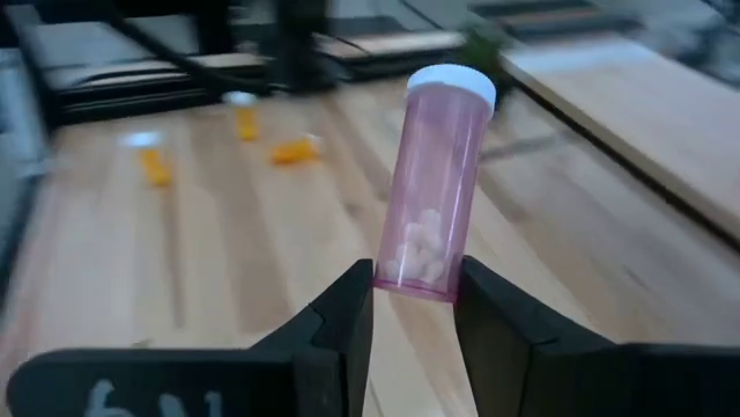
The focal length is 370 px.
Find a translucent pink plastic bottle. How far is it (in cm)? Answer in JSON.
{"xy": [451, 96], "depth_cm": 10.6}
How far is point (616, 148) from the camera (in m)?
0.315
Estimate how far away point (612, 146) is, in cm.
31.7
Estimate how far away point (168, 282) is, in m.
0.357
